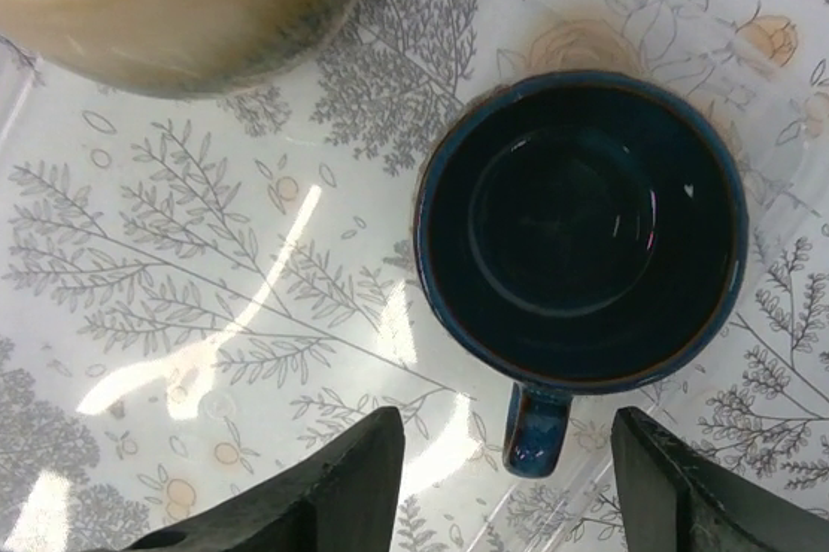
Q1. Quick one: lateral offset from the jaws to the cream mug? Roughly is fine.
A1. Left by 7 centimetres

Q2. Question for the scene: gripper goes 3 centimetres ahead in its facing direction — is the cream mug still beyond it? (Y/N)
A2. Y

